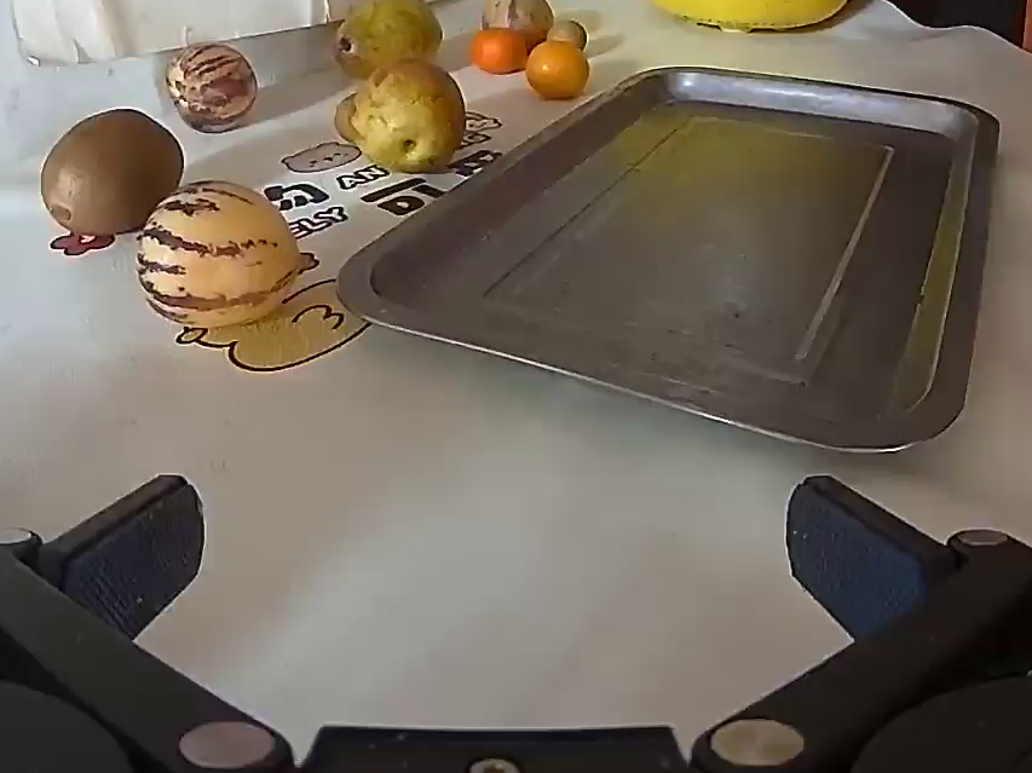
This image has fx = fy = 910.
Is a small leftward camera yaw a good way to centre the metal tray near 762,254?
=> No.
If the large striped melon near 218,259 were slid straight up to the top edge of the photo, would it still be in the right half?
=> No.
